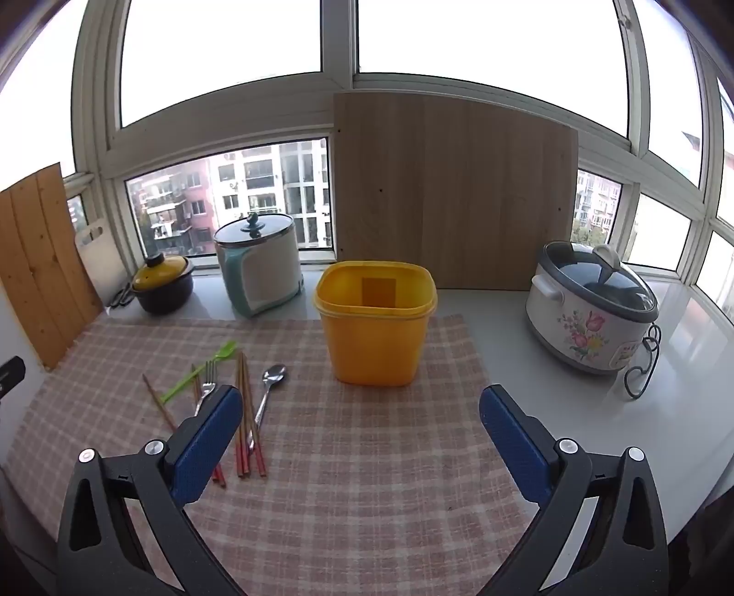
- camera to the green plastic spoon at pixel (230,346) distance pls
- 443 millimeters
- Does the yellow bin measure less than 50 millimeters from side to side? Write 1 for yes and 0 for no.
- 0
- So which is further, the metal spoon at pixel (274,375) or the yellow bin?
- the metal spoon
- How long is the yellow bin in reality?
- 170 millimeters
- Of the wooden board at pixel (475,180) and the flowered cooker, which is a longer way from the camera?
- the wooden board
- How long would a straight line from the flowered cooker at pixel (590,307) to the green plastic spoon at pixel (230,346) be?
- 576 millimeters
